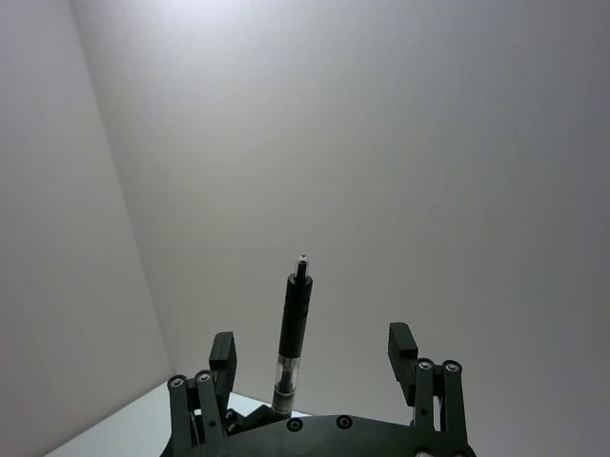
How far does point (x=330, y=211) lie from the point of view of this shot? 57.8 centimetres
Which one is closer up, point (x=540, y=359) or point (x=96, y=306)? point (x=540, y=359)
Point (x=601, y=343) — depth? 40.7 centimetres
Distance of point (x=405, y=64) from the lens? 45.2 centimetres
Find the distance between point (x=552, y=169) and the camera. 39.4 centimetres
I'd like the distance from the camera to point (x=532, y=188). 40.9 centimetres
